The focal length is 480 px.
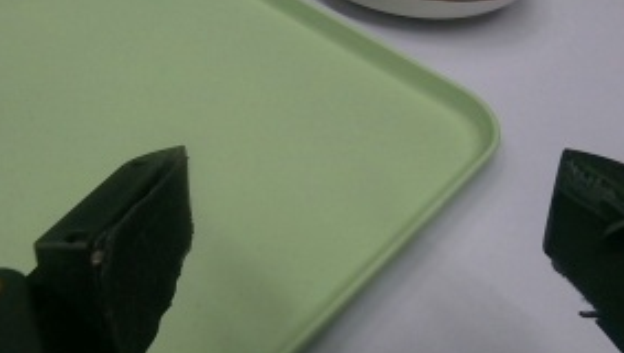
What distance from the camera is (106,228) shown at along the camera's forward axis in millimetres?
66

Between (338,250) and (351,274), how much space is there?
0.011 metres

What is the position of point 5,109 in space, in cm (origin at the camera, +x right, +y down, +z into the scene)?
(-14.5, -3.2, 22.8)

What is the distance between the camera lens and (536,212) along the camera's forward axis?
0.209 m

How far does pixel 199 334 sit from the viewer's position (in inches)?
6.40

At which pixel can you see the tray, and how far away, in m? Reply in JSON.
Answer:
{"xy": [76, 65], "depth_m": 0.254}

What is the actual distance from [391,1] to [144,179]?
9.59 inches

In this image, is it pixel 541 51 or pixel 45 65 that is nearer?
pixel 45 65

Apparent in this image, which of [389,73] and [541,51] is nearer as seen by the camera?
[389,73]

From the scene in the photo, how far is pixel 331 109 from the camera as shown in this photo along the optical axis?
0.243 m

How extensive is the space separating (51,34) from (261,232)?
0.597 ft

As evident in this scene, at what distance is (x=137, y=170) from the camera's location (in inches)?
3.20

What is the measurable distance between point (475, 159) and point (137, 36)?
0.651ft

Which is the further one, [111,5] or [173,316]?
[111,5]

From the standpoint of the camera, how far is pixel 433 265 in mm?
188

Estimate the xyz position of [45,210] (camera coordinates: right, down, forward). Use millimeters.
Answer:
(-105, 13, 191)

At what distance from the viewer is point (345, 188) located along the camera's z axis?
0.209 m

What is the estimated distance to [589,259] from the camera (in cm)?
7.9
